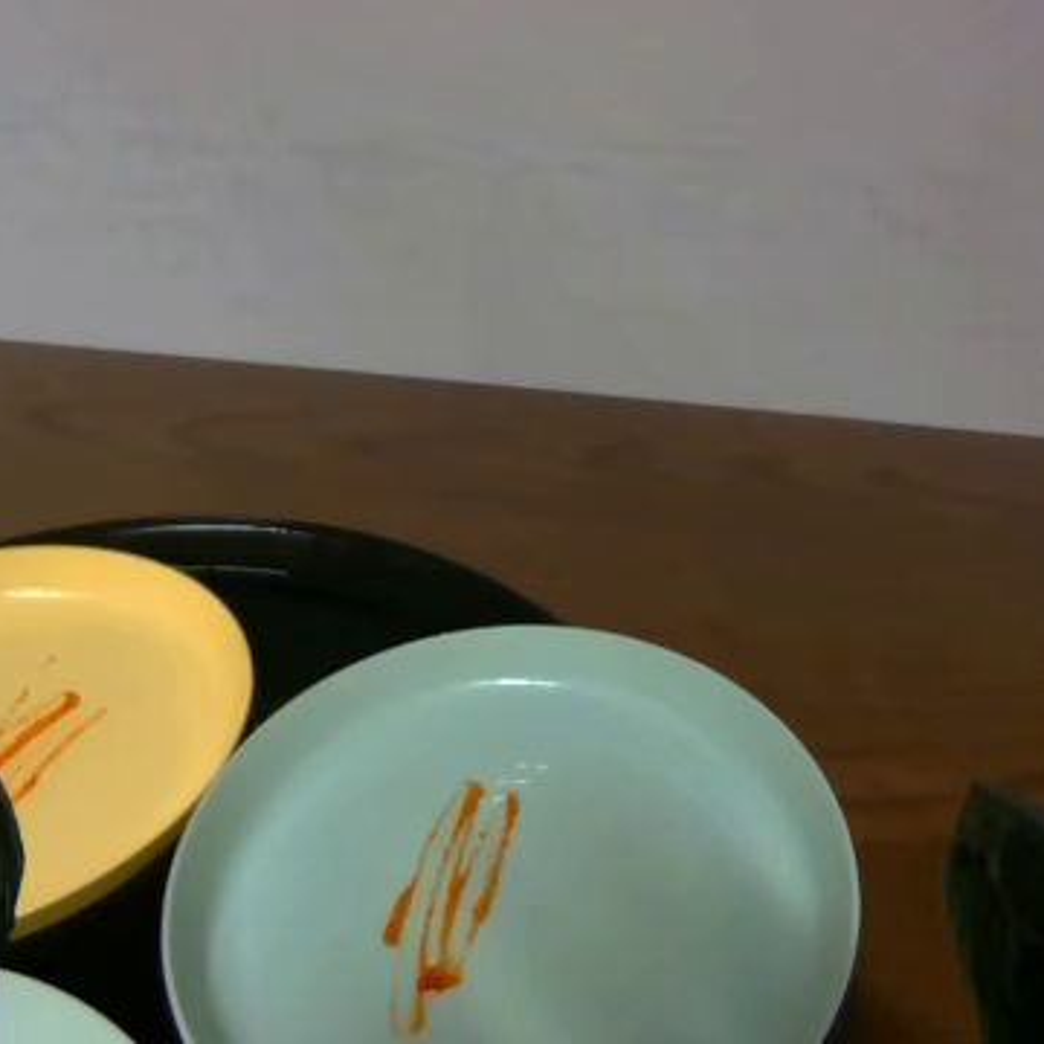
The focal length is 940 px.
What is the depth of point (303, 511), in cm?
47.1
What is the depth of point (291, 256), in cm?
59.1
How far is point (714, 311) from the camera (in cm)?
58.1
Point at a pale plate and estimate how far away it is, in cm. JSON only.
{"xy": [668, 932], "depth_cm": 26.3}
